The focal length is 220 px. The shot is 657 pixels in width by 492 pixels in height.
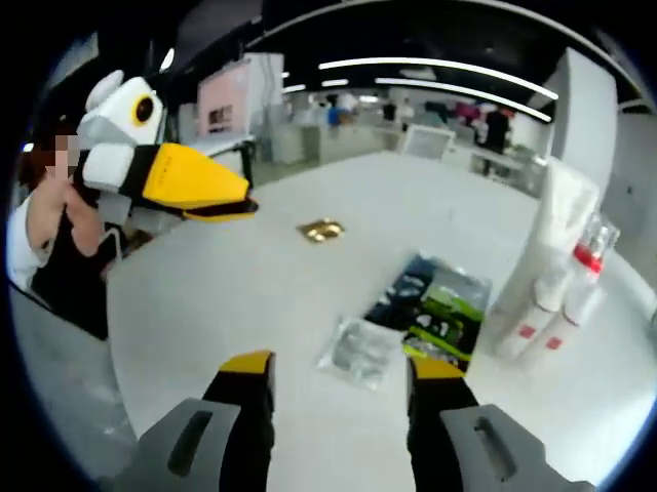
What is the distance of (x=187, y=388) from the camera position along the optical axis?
0.444 feet

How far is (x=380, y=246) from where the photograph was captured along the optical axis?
0.32m

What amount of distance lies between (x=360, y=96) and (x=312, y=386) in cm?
525.4

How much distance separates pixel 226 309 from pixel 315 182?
1.382ft

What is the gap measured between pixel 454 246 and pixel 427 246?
5.0 centimetres

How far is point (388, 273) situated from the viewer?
0.27m

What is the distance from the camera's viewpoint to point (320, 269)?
0.28m

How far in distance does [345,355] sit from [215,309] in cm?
15.5

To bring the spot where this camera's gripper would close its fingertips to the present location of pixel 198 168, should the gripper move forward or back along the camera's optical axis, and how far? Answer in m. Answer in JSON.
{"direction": "back", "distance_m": 0.038}

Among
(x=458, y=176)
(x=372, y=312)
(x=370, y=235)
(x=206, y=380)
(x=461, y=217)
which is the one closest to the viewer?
(x=206, y=380)

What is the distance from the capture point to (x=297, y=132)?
299.6cm

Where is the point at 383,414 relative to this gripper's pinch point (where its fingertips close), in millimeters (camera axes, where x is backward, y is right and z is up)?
(-8, 22, -69)

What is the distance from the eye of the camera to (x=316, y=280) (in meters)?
0.26

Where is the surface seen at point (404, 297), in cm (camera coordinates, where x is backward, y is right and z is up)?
(-23.3, 7.1, -4.6)

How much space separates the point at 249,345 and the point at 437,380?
0.17 meters

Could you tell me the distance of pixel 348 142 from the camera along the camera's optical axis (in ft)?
7.93

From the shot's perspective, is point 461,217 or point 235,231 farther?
point 461,217

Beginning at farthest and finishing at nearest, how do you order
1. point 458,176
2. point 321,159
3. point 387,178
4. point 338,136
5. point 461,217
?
point 321,159, point 338,136, point 458,176, point 387,178, point 461,217

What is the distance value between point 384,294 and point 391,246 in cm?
10.1

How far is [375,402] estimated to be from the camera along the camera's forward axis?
145 mm

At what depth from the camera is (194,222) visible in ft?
1.26

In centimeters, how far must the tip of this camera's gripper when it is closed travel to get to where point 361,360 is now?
6.2

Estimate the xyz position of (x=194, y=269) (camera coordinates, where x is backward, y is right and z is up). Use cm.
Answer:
(-26.8, -21.5, -1.9)

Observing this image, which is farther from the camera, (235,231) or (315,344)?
(235,231)

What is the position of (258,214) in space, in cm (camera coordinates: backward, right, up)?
(-40.1, -16.2, 8.2)

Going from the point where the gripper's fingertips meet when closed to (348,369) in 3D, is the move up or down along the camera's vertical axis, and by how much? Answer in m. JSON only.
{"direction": "down", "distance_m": 0.042}

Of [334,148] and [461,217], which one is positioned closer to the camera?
[461,217]
